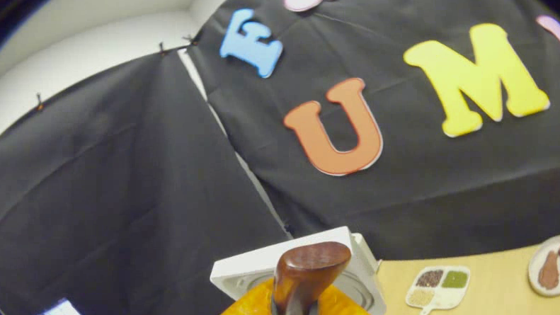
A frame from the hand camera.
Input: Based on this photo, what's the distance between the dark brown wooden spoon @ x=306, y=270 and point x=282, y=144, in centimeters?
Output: Straight line: 75 cm.
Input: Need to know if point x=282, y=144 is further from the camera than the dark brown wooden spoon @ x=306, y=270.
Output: yes
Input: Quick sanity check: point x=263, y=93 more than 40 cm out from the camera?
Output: yes
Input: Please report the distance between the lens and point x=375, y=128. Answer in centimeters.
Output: Roughly 63 cm.
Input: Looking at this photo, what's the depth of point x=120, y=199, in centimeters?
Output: 90 cm from the camera.
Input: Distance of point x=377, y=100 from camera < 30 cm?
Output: no
